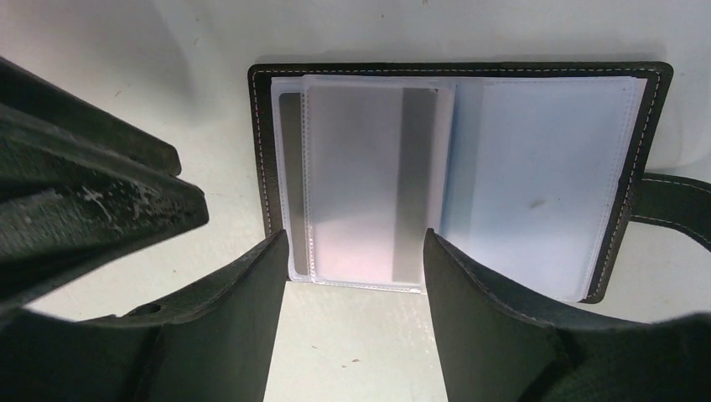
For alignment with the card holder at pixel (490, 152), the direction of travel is right.
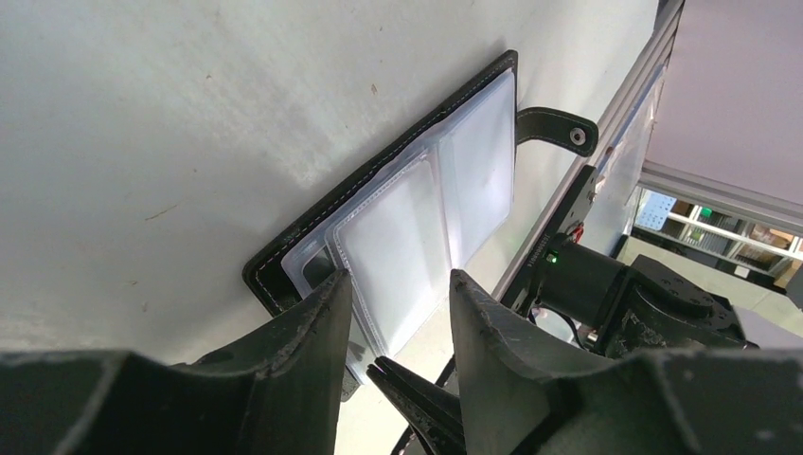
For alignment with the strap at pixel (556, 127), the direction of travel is right.
